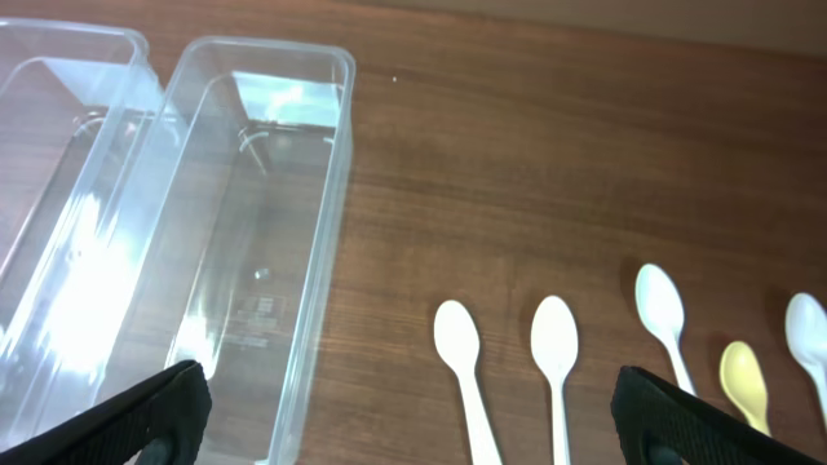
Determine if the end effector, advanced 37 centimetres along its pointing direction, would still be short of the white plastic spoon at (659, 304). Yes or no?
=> no
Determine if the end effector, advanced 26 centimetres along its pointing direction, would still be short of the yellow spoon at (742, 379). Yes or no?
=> no
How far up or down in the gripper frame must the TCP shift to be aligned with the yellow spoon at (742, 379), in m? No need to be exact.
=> The up/down move of the end effector in its own frame that lines it up with the yellow spoon at (742, 379) is 0.17 metres down.
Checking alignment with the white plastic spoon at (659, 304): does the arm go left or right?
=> From what I can see, right.
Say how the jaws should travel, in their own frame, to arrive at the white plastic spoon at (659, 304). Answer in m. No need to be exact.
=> Go 0.20 metres to the right, 0.12 metres down and 0.21 metres forward.
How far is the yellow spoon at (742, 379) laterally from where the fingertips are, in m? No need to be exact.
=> It comes to 0.26 metres to the right.
